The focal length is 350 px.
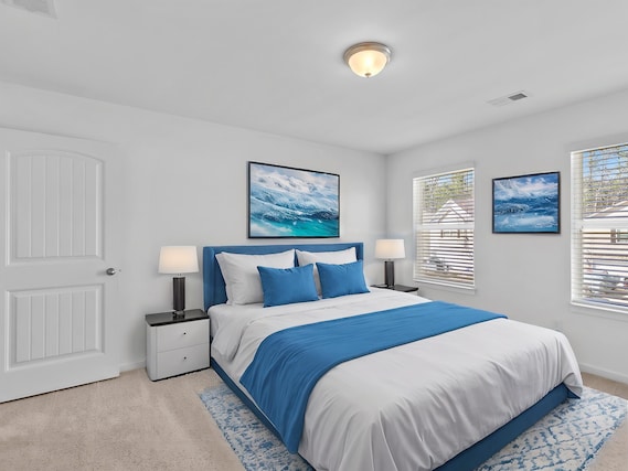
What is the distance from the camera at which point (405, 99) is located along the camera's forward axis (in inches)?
122

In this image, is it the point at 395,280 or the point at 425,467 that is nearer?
the point at 425,467

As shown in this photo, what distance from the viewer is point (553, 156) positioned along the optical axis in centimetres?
330

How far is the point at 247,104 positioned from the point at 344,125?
1138mm

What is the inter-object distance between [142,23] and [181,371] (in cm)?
273

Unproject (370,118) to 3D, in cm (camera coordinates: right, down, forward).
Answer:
(60, -123, 361)

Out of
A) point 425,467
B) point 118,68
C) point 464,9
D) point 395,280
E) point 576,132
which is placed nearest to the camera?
point 425,467

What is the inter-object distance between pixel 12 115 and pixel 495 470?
4.22 m

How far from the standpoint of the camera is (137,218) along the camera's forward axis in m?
3.34

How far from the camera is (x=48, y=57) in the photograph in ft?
8.04

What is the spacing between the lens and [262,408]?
213 cm

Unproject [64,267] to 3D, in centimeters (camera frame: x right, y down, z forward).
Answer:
(-207, 27, 293)

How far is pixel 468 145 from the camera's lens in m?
4.08

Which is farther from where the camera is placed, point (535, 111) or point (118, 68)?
point (535, 111)

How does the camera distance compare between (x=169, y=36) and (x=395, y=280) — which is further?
(x=395, y=280)

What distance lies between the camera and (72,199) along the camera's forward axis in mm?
2971

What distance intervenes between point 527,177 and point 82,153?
4209mm

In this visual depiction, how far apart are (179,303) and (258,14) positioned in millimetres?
2543

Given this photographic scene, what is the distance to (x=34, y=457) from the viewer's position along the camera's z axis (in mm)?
2062

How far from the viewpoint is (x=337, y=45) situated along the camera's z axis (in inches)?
87.7

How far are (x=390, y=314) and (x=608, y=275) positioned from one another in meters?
2.04

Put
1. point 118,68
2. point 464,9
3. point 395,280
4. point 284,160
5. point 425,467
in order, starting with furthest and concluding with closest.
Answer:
point 395,280 → point 284,160 → point 118,68 → point 464,9 → point 425,467

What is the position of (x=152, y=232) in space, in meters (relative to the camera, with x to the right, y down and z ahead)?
(-1.57, -0.03, 3.43)
